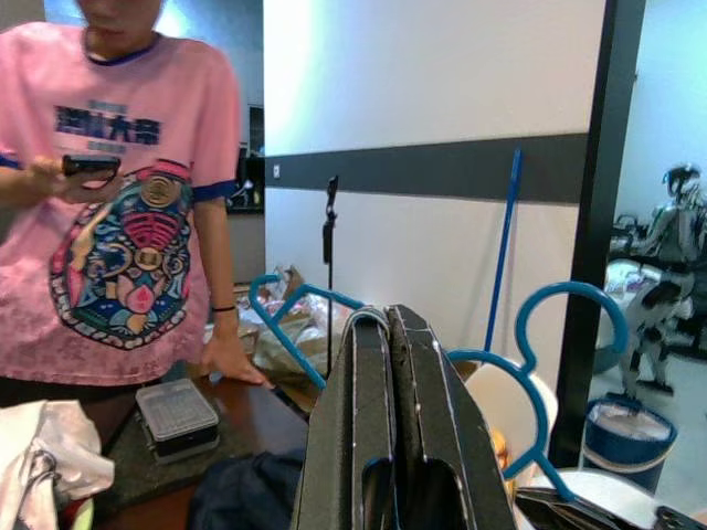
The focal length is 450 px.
- distant one of pixel (x=266, y=509), pixel (x=91, y=313): pixel (x=91, y=313)
- pixel (x=62, y=490) depth estimate: 41.9 cm
- pixel (x=137, y=463) depth value: 62.5 cm
- spatial distance pixel (x=91, y=278) to pixel (x=62, y=490): 42.5 cm
